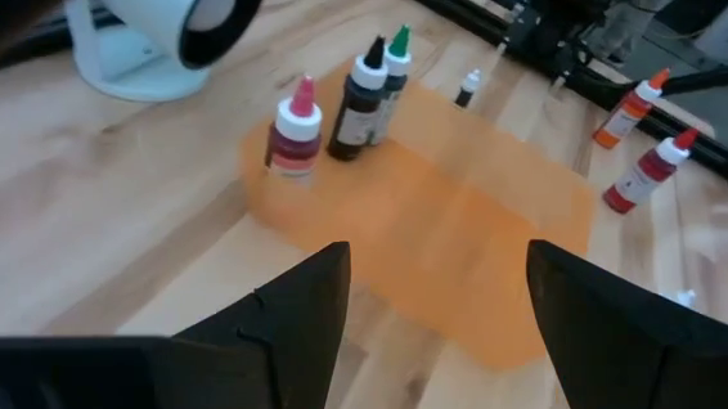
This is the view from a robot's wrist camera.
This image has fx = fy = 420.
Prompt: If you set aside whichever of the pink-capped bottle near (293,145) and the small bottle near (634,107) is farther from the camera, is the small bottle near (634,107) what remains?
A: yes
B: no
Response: B

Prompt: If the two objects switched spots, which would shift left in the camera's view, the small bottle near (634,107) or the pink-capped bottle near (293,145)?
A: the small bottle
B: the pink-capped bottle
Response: A

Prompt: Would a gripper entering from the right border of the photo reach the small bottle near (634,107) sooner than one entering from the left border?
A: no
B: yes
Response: B

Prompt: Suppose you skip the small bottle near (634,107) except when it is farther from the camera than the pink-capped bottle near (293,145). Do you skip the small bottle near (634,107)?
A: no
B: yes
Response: A

